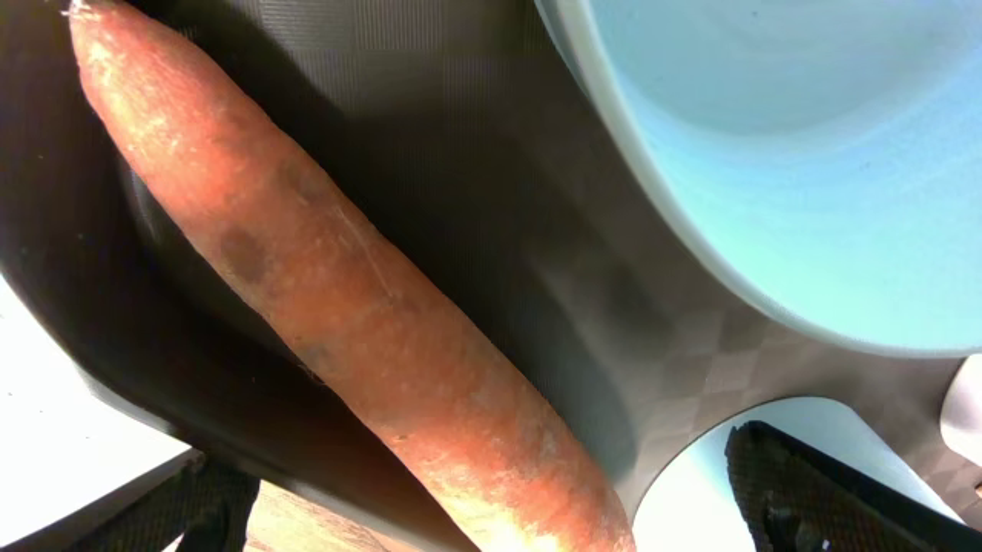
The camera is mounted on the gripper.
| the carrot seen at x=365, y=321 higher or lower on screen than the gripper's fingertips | higher |
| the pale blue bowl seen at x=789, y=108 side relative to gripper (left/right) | right |
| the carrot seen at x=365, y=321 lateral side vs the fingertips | left |
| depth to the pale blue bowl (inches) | 4 |
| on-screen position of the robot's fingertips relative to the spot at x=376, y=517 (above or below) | above |
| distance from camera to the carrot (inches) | 3 |
